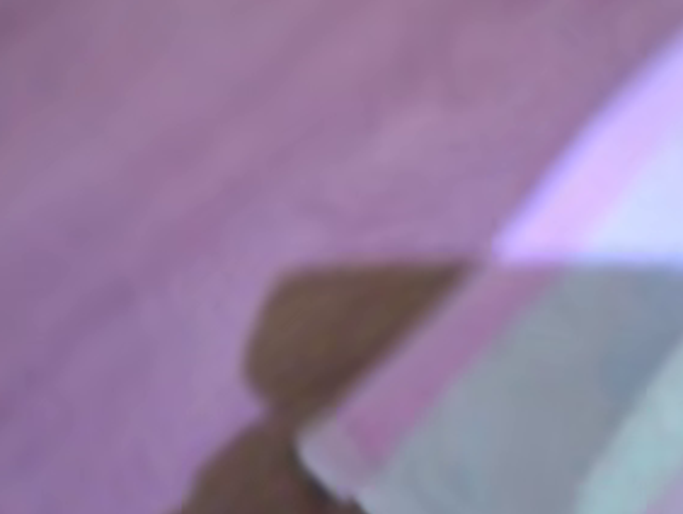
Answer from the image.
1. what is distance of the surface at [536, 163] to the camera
20.6 cm.
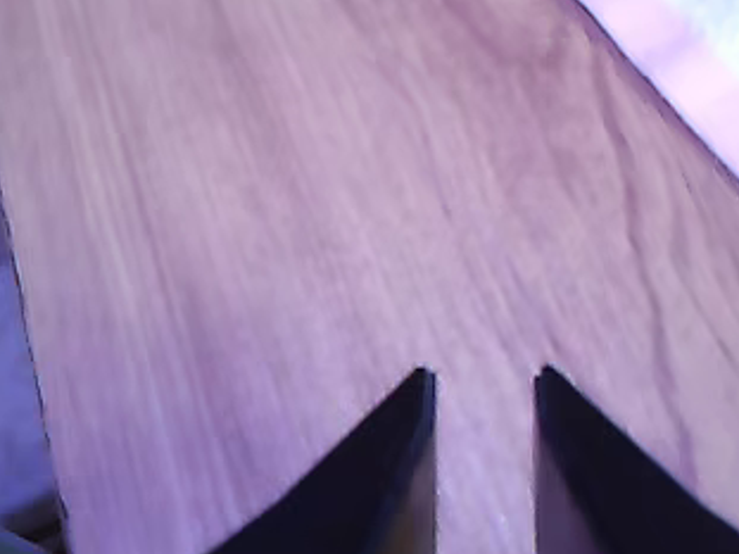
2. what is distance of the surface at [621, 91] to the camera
19.7 cm.
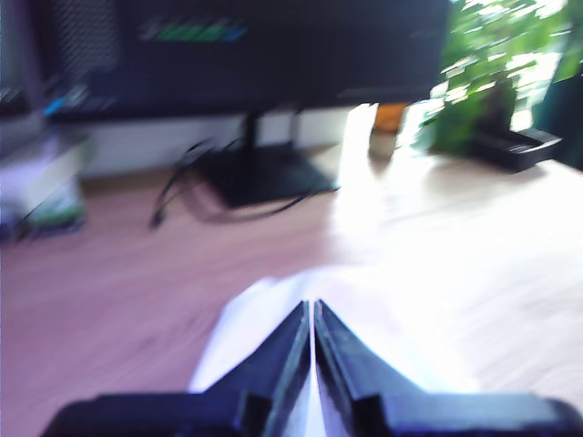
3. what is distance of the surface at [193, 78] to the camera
46.4 cm.
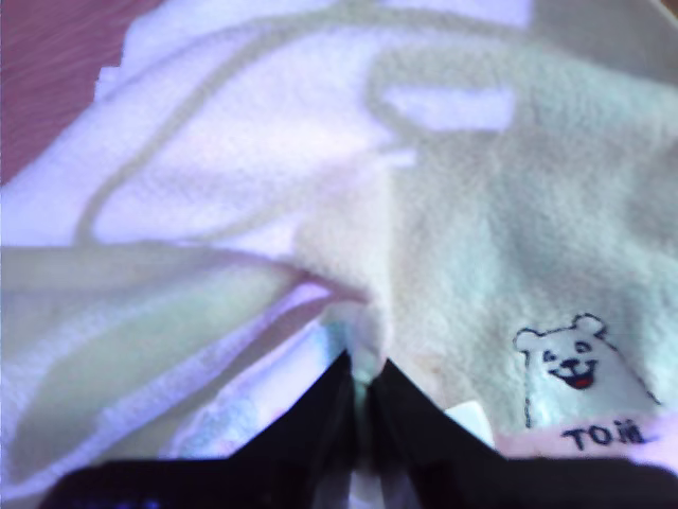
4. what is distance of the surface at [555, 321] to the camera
12.6 cm.
